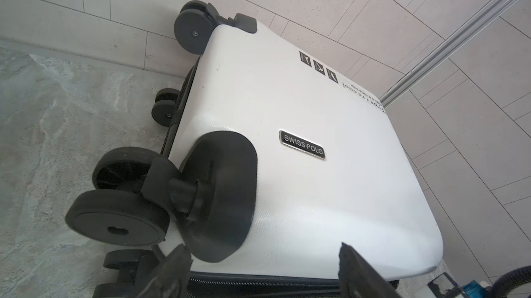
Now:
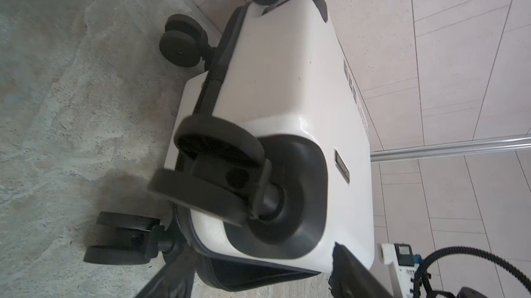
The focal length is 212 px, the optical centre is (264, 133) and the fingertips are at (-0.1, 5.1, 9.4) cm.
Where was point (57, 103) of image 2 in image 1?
[35, 198]
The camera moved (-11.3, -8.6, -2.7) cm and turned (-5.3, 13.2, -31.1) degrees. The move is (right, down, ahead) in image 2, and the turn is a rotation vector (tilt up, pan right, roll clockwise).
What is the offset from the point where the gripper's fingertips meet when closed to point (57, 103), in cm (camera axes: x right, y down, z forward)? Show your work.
In image 1: (35, 198)
Lens distortion: small
With the camera's turn undone = (35, 198) rotated by (5.3, -13.2, 31.1) degrees = (-105, 7)
Parallax in x = -105 - 57 = -162 px
Pixels from centre = -105 - 264 = -369 px
Depth = (focal length × move right - pixels from centre × move ahead) / parallax = (212 × (-11.3) - (-369) × (-2.7)) / (-162) = (-2395.6 - 996.3) / (-162) = -3391.9 / (-162) = 20.9 cm
Right of the camera = (x - centre x) × depth / focal length = (57 - 264) × 20.9 / 212 = -20.4 cm
Down from the camera = (y - centre y) × depth / focal length = (103 - 133) × 20.9 / 212 = -3.0 cm
Offset = (right, down, depth) - fingertips = (-20.4, -3.0, 20.9) - (-0.1, 5.1, 9.4) = (-20.3, -8.1, 11.5) cm
Between the fingers? no
